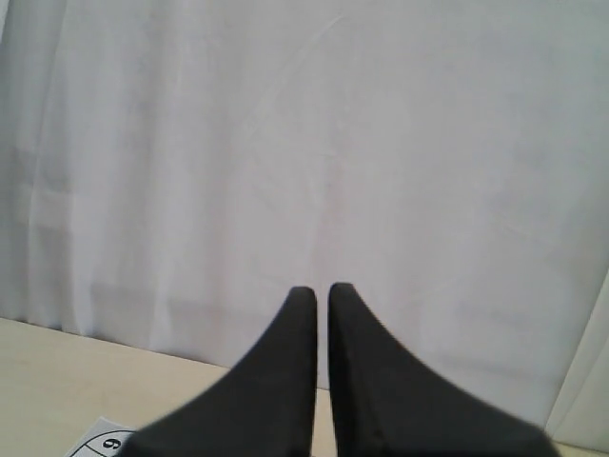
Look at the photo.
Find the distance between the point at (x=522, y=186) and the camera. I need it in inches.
29.3 inches

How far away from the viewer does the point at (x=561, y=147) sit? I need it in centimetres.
72.2 centimetres

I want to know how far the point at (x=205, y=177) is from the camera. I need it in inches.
32.7 inches

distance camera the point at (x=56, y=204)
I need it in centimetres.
88.9 centimetres

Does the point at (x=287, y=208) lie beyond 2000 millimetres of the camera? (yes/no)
no

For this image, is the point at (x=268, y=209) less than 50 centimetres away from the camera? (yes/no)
no

